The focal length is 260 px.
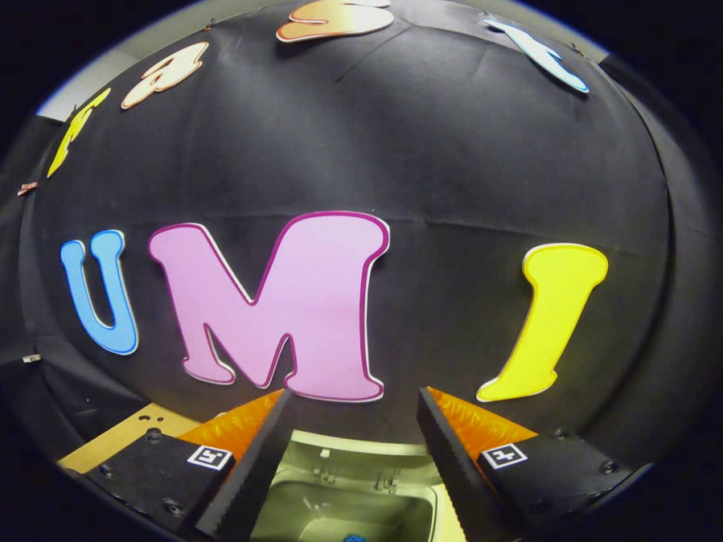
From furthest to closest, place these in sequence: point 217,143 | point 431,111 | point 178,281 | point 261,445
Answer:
point 178,281
point 217,143
point 431,111
point 261,445

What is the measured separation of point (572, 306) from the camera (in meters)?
0.273

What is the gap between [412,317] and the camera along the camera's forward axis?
0.987 ft

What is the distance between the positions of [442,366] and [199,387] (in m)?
0.440

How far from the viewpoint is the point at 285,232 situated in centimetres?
28.5

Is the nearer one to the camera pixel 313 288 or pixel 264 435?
pixel 264 435

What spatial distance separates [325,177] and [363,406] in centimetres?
36.8

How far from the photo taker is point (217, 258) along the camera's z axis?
0.297 m

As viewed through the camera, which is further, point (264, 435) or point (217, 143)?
point (217, 143)

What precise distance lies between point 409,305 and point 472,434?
220 mm

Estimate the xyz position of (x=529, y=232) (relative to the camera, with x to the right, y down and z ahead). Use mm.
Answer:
(204, -55, 263)

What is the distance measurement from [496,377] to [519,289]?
0.158 metres

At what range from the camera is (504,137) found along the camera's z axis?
0.239m

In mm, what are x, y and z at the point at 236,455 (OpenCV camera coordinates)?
(-46, 76, 62)

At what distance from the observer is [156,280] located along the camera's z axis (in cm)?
31.2

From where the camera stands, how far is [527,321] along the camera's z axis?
0.938 feet

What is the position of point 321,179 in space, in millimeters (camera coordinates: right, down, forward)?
(-44, -117, 272)

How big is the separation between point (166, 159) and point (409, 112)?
0.349 metres

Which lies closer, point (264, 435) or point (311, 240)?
point (264, 435)

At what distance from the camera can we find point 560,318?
279 millimetres

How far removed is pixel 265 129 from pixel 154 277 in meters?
0.301

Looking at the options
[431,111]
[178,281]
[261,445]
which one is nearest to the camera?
[261,445]

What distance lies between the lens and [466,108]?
0.236m
